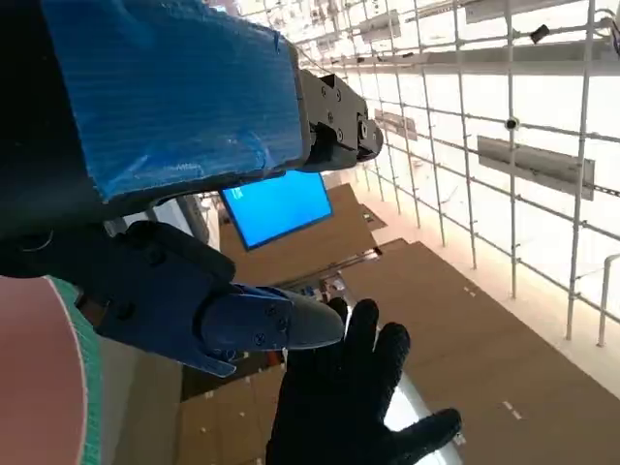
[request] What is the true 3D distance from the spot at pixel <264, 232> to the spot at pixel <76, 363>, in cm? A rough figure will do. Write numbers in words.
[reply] One hundred three centimetres.
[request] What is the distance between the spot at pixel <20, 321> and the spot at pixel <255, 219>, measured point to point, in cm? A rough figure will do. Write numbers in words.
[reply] One hundred one centimetres.
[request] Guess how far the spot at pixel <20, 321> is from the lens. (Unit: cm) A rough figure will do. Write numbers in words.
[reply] Twenty-six centimetres.
